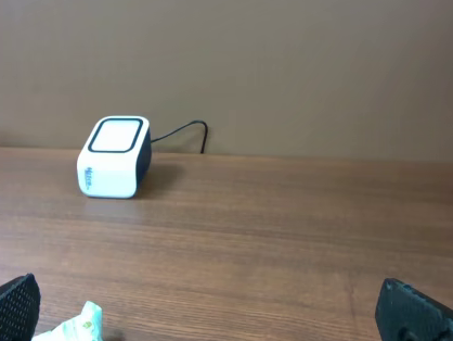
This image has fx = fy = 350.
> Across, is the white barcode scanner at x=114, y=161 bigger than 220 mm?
No
